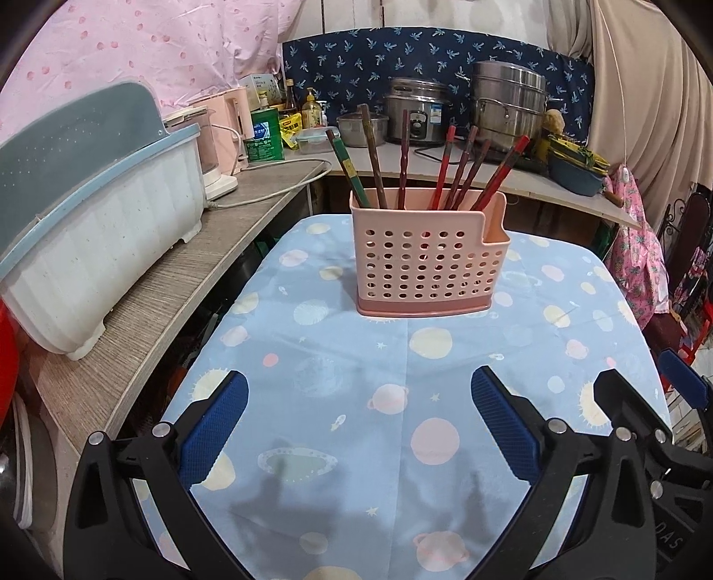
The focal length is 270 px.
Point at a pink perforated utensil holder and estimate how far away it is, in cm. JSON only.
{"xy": [422, 263], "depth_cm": 29.1}
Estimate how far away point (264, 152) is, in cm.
71.6
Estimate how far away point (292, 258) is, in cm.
44.8
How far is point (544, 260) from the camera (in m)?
0.419
